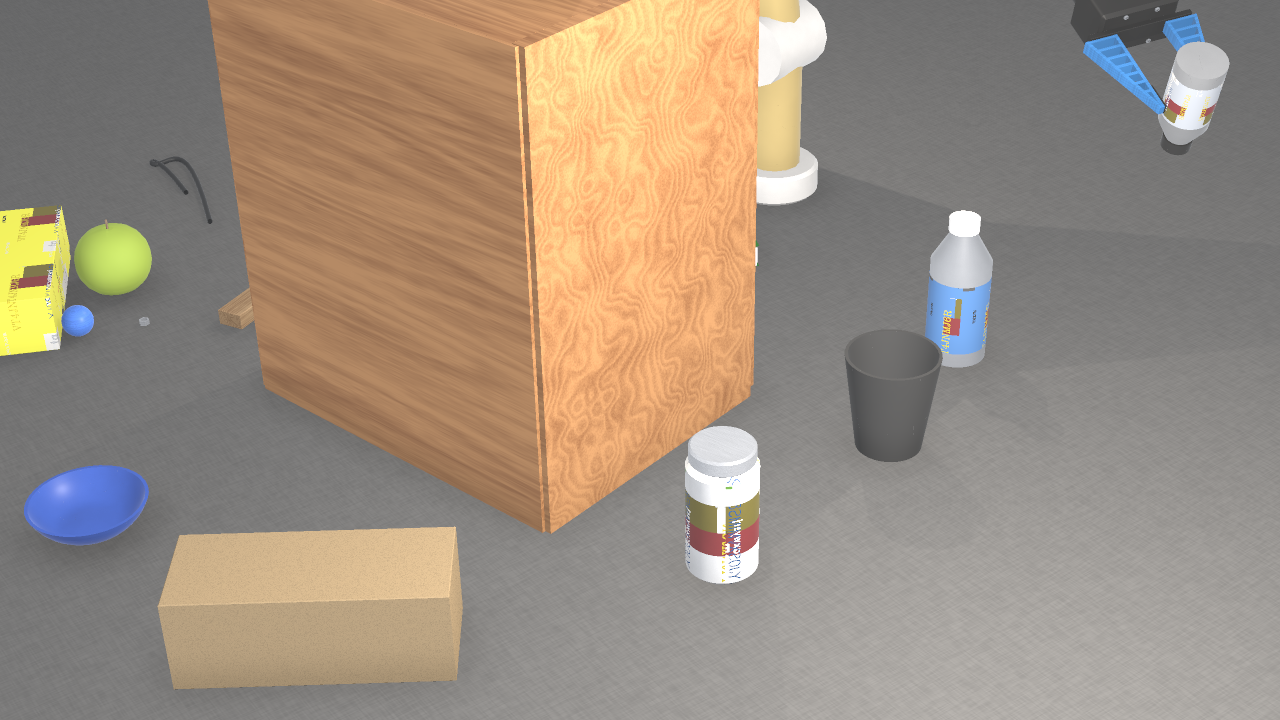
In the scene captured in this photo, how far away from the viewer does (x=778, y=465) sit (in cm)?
173.9

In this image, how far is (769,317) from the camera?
77.40 inches

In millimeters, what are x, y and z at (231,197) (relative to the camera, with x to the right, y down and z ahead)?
(-480, -191, 2224)

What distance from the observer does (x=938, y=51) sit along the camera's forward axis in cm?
255.7

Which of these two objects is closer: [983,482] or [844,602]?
[844,602]

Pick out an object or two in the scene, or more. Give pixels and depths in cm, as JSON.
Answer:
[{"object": "bottle", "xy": [1191, 95], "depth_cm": 177.6}, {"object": "cup", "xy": [888, 401], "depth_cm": 169.4}]

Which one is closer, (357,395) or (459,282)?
(459,282)

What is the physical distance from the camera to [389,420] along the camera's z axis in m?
1.74

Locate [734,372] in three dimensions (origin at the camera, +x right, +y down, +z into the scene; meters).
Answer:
(0.090, 0.012, 1.802)

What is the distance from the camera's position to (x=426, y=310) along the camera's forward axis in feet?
5.36

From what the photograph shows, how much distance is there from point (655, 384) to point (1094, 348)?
486mm

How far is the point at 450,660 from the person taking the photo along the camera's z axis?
1.48m

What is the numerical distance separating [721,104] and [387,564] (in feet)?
1.61

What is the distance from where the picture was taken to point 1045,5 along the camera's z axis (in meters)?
2.69

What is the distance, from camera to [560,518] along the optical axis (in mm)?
1660

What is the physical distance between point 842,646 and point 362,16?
63.7cm

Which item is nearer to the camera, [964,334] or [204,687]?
[204,687]

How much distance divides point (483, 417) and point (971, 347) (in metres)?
0.52
